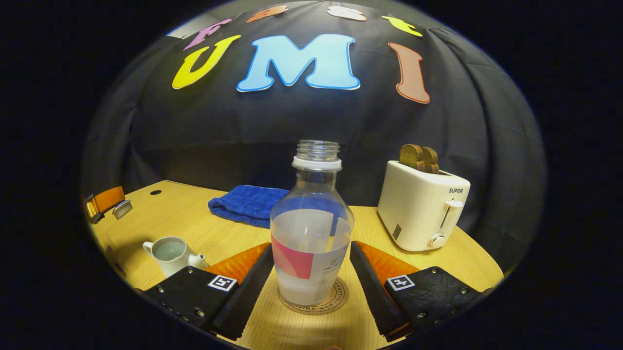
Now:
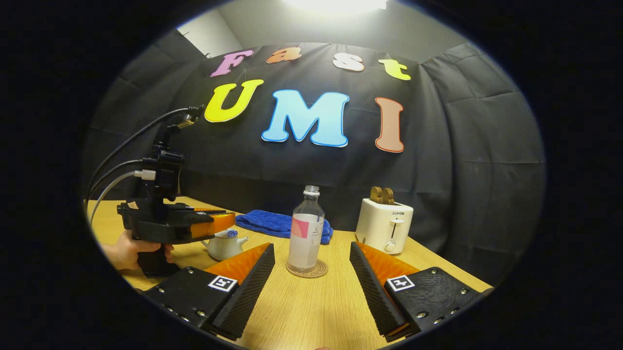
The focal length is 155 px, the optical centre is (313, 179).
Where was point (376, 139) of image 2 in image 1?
[397, 85]
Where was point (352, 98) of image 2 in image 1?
[359, 40]
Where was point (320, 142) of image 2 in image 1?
[320, 85]
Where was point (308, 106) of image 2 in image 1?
[300, 47]
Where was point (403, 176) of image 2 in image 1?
[432, 133]
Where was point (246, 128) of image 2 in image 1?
[218, 85]
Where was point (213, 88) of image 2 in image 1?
[184, 57]
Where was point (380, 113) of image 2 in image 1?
[397, 57]
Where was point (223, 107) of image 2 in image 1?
[192, 70]
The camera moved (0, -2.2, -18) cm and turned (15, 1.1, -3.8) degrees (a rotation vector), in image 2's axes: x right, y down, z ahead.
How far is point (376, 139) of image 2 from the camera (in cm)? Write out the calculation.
Match in image 1: (397, 85)
Lens distortion: too large to triangulate
Depth ≈ 59.1 cm
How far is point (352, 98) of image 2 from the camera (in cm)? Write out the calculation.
Match in image 1: (359, 40)
Lens distortion: too large to triangulate
Depth ≈ 60.7 cm
